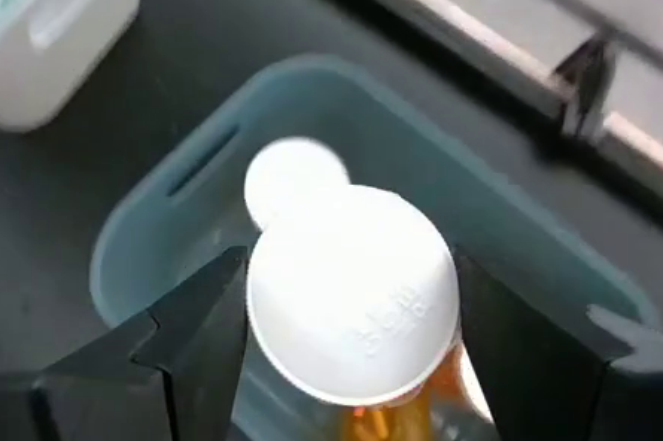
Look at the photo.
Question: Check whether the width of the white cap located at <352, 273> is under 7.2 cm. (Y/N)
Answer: Y

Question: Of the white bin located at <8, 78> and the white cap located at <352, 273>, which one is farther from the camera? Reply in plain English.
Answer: I think the white bin.

